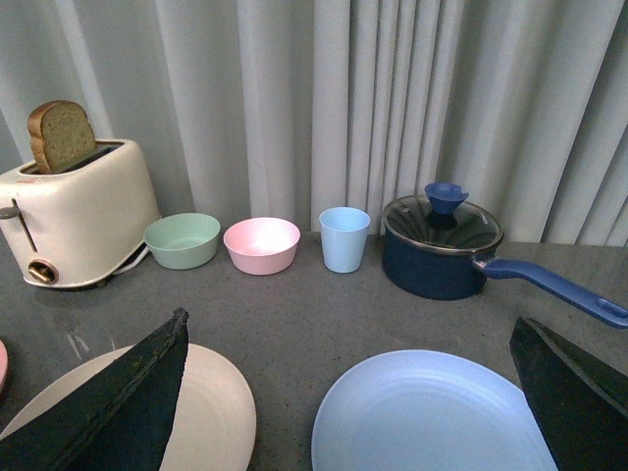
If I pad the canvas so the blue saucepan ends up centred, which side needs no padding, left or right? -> left
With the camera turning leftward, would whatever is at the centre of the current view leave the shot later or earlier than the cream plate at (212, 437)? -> earlier
